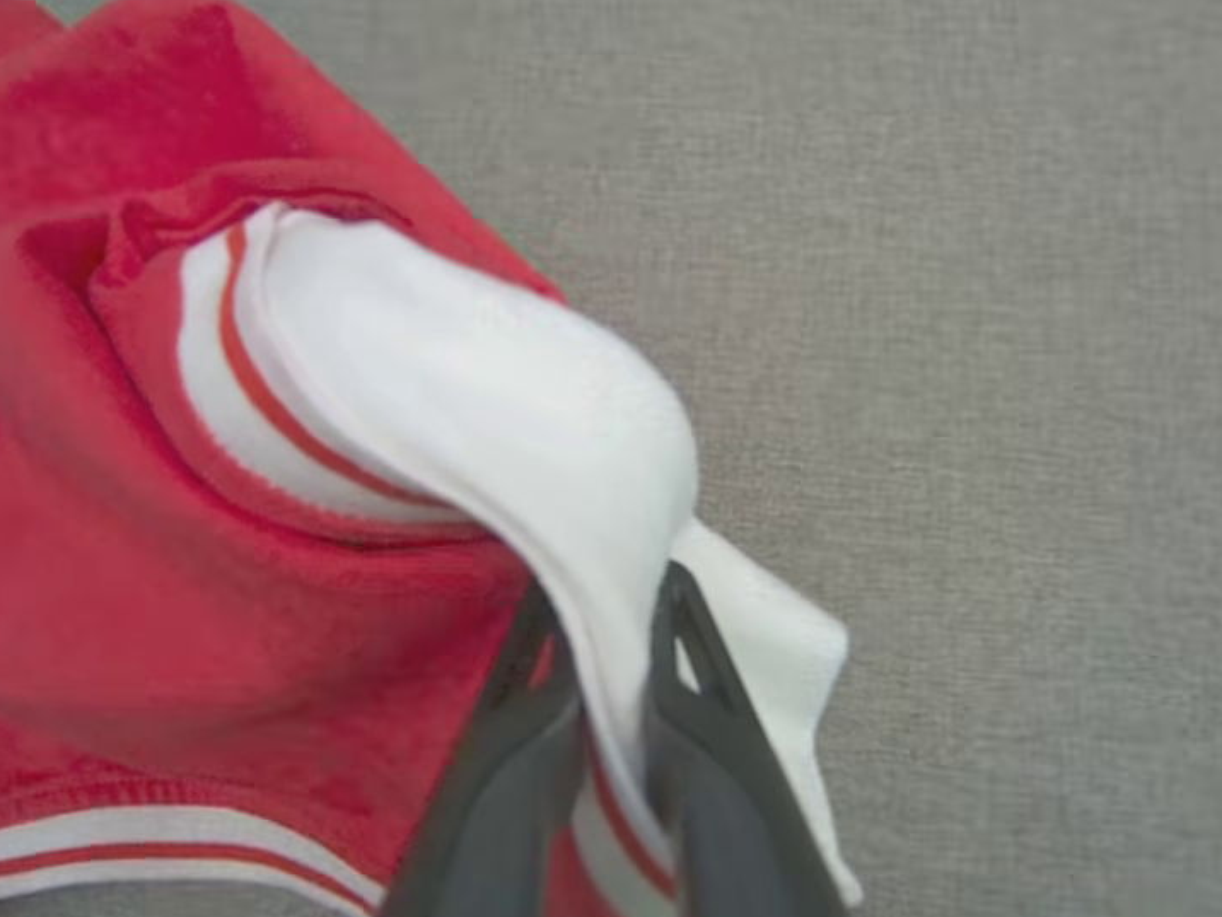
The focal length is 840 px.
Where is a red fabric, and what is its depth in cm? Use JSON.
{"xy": [93, 630], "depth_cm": 14.2}
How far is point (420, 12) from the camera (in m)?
0.247
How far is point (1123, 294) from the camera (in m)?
0.201
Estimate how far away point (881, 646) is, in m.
0.185
